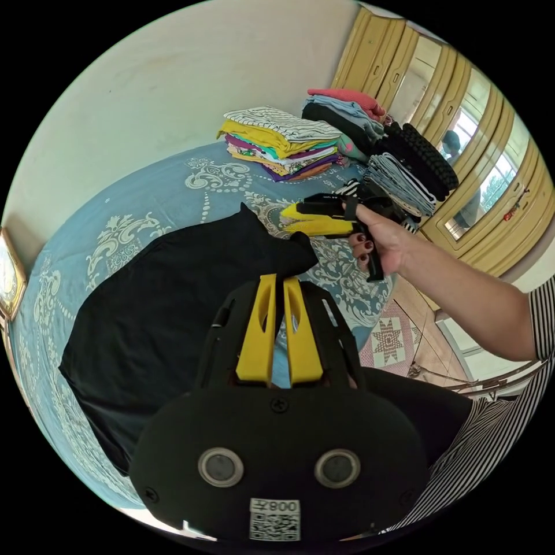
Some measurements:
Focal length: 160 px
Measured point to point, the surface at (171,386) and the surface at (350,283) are fifty-eight centimetres apart.
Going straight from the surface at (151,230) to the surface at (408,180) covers one hundred thirty-nine centimetres.
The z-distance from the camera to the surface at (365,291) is forty-nine centimetres.
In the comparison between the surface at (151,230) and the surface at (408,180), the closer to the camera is the surface at (151,230).
